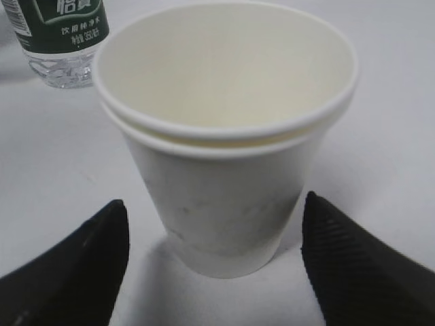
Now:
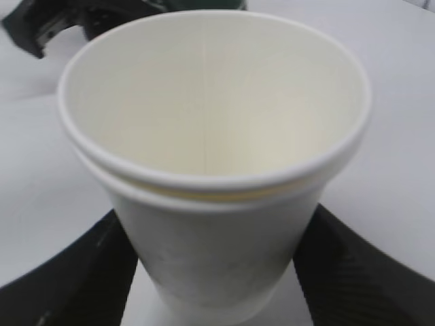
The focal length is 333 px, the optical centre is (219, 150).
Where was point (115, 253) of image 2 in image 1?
on the gripper
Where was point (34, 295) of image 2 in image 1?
on the gripper
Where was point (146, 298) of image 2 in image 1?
hidden
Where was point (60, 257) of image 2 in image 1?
on the gripper
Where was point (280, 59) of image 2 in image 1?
out of view
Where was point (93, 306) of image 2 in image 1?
on the gripper
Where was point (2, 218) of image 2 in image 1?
out of view
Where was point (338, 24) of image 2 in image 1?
out of view
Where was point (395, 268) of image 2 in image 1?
on the gripper
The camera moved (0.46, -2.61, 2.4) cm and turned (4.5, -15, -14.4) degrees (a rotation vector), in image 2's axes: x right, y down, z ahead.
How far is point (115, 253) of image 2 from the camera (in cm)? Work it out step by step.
In image 1: it moves with the camera, so can't triangulate
Depth ≈ 9.5 cm
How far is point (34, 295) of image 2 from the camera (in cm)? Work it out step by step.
In image 1: it moves with the camera, so can't triangulate
Depth ≈ 6.6 cm
